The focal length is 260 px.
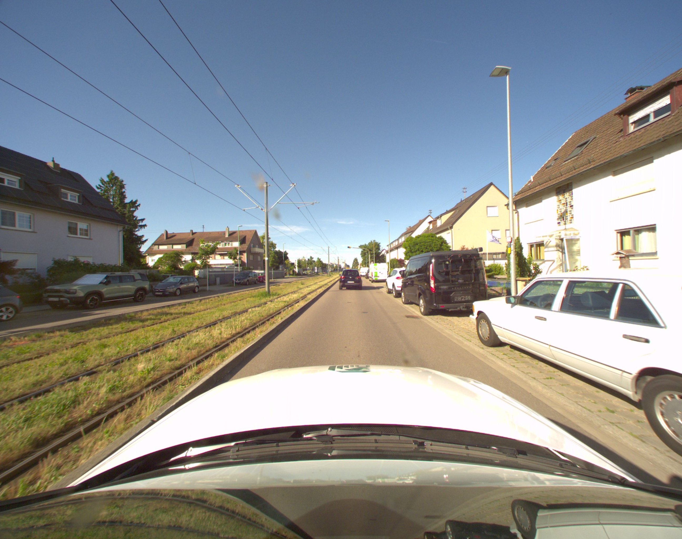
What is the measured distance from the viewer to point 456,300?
285 inches

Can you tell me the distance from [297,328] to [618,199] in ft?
49.4

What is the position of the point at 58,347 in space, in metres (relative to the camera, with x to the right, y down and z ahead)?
(-6.44, 1.75, 5.72)

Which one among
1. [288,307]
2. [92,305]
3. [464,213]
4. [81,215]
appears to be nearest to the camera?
[288,307]

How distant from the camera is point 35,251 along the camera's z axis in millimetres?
18577

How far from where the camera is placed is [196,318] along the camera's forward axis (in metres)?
8.76

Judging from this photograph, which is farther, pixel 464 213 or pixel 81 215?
pixel 464 213

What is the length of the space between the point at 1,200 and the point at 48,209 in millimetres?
2579

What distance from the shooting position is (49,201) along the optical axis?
1943 centimetres

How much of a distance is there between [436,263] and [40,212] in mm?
28054

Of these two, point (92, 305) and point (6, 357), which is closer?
point (6, 357)

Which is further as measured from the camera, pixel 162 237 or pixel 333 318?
pixel 162 237

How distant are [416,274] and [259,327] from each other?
5.57 metres

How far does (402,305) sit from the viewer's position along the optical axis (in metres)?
11.2

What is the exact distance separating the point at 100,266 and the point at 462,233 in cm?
3352

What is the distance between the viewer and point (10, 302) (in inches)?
386

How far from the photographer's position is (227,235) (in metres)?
61.3

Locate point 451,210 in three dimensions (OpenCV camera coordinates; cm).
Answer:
(1429, -773, 3466)

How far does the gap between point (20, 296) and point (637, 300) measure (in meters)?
17.5

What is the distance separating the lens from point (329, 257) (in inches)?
2429

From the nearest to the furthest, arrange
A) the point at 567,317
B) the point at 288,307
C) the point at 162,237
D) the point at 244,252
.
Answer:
1. the point at 567,317
2. the point at 288,307
3. the point at 244,252
4. the point at 162,237

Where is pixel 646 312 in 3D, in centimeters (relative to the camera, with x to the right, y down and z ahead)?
(267, 39, 226)

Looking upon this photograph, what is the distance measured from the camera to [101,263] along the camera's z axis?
2349cm
